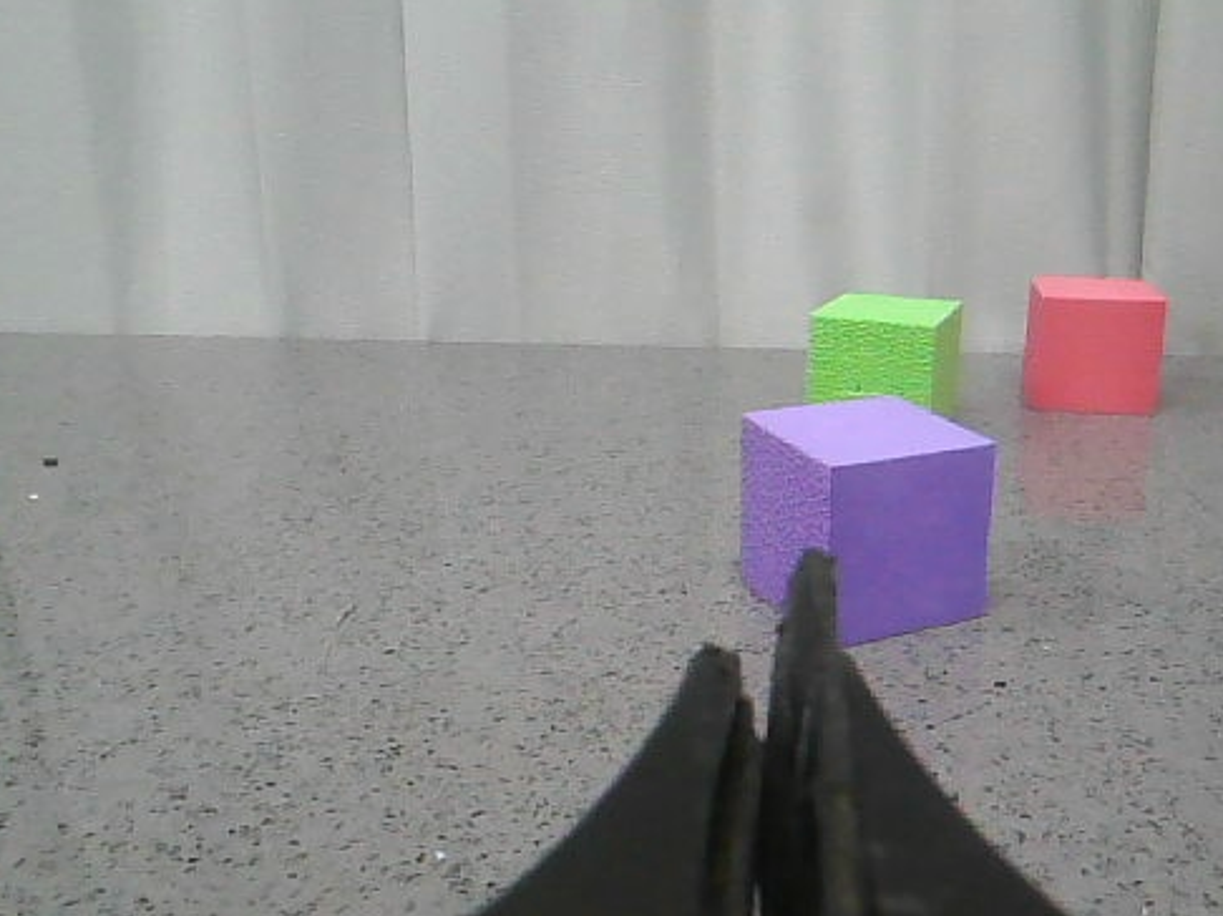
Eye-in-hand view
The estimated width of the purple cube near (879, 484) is 0.081 m.
